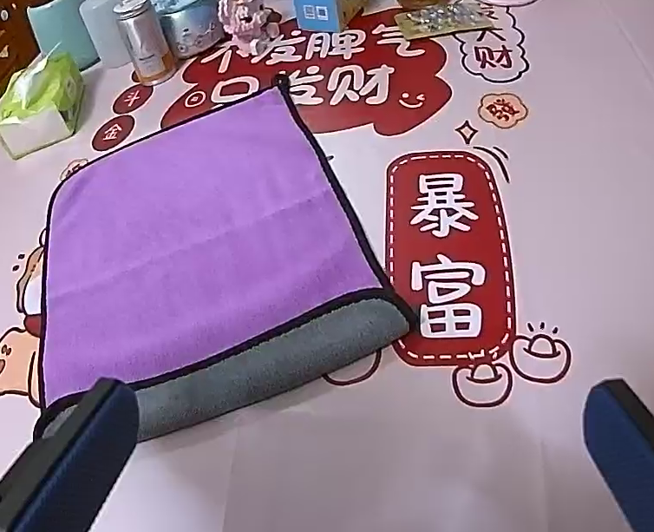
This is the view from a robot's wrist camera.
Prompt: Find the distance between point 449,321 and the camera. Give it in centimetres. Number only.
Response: 36.8

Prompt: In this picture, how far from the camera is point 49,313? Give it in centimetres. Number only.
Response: 42.9

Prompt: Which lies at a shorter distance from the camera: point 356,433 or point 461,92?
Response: point 356,433

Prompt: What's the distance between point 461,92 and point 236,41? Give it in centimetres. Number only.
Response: 32.0

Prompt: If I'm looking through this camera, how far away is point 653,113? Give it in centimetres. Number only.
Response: 45.7

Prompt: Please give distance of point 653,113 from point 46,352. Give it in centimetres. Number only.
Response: 62.3

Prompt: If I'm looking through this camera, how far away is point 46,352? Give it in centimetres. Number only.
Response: 40.4

